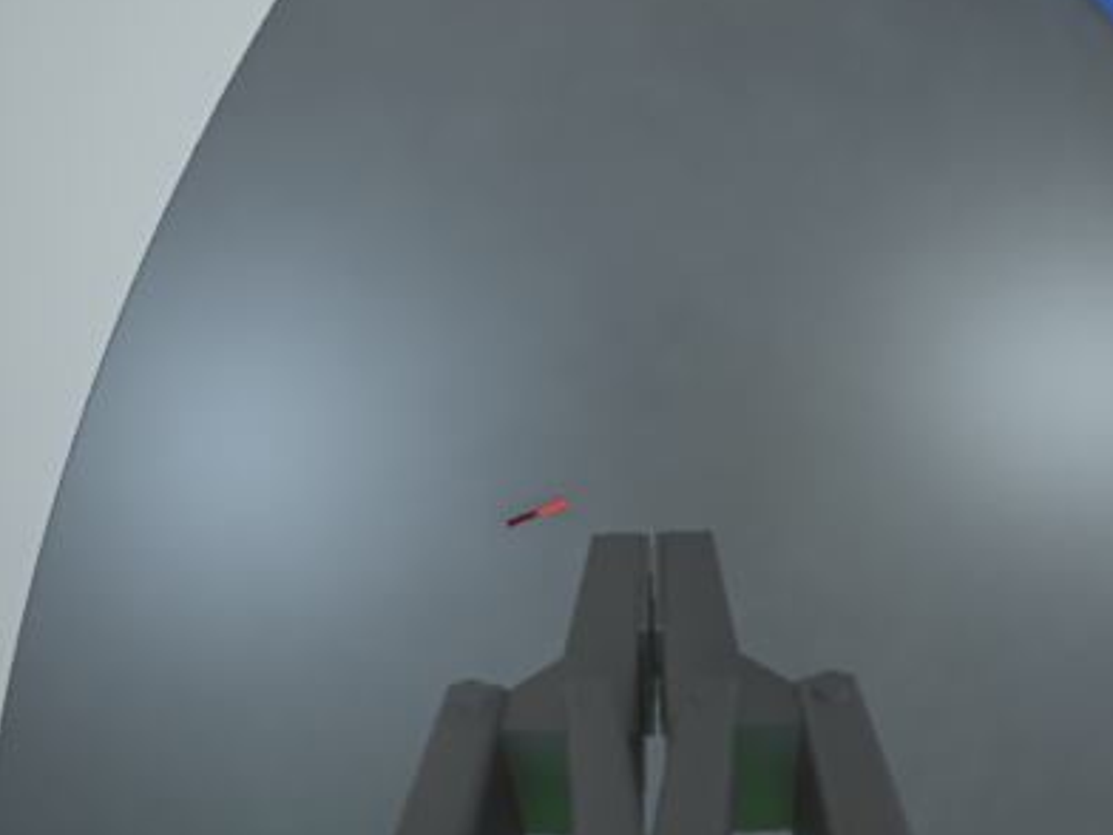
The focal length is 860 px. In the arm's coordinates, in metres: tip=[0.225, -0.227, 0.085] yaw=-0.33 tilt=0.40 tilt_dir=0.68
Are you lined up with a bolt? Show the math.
Bolt: pixel (540, 512)
Spot straight below the gripper: (563, 454)
Error right in the picture ~ -0.010 m
Error up in the picture ~ -0.018 m
Picture right, in the arm's axes = (cos(yaw), sin(yaw)) = (cos(-0.33), sin(-0.33)) = (0.946, -0.324)
Picture up, in the arm's axes = (-sin(yaw), cos(yaw)) = (0.324, 0.946)
Move = error right * picture right + error up * picture up = -0.010 * (0.946, -0.324) + (-0.018) * (0.324, 0.946) = (-0.015, -0.014) m
New position = tip + move = (0.225, -0.227) + (-0.015, -0.014) = (0.210, -0.241) m
Length of the move = sqrt((-0.015)**2 + (-0.014)**2) = 0.021 m
Lined up (within 0.02 m)? 0.021 >= 0.02, so no
